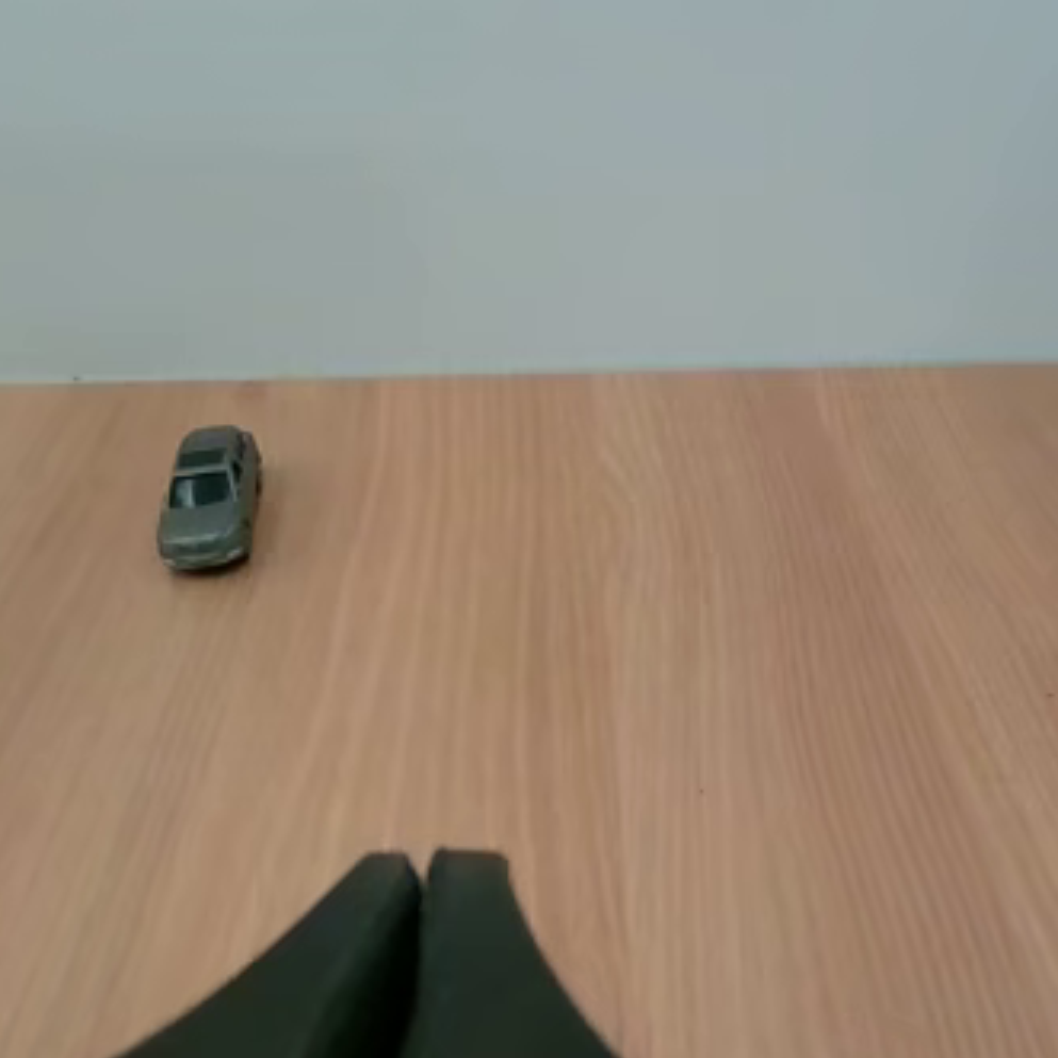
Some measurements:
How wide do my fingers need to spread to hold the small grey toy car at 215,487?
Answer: 28 millimetres
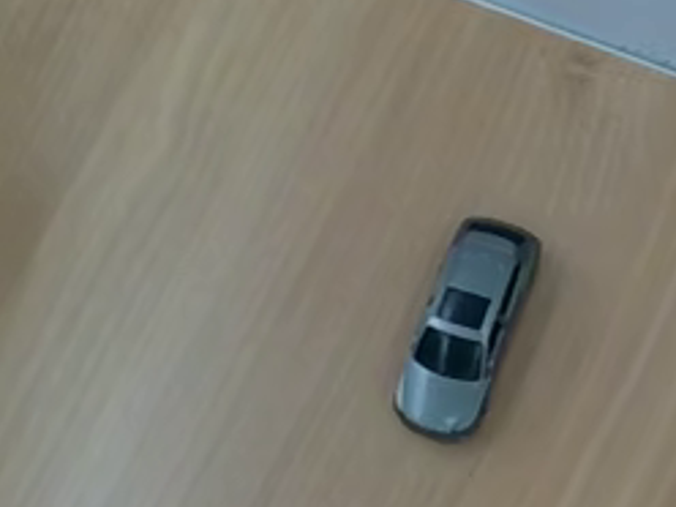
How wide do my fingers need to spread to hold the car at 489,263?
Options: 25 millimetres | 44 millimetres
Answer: 25 millimetres
